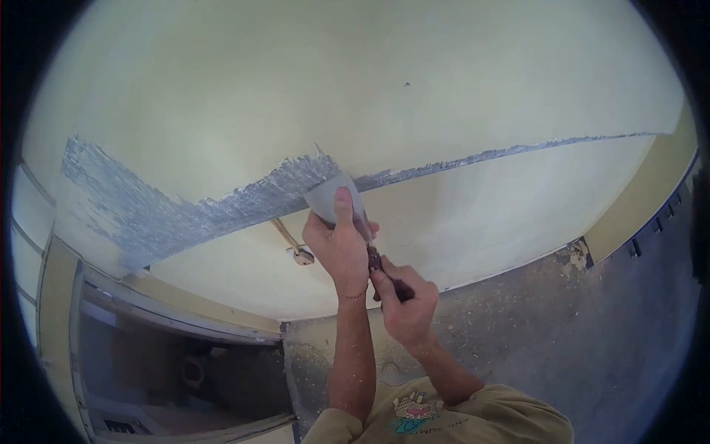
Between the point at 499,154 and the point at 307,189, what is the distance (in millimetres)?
264

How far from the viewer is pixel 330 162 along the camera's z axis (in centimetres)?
24.8

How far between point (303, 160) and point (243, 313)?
1.233 meters

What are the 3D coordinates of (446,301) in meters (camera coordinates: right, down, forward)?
(0.527, 0.465, 1.284)

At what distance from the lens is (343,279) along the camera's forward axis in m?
0.250

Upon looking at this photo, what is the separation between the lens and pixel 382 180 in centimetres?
28.5

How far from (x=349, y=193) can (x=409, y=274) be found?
0.119 m

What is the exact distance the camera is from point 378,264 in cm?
27.9

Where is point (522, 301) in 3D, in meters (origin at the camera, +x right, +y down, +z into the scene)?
(1.064, 0.494, 1.158)

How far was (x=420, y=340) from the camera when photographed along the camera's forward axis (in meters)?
0.265

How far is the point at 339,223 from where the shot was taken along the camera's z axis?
252mm

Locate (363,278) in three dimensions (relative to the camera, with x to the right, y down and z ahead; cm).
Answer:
(0.3, 6.1, 25.9)

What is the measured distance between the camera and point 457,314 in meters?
1.240

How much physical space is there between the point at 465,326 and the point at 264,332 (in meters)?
1.333

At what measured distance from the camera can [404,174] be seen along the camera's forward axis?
0.924ft

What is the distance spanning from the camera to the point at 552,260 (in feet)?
3.896
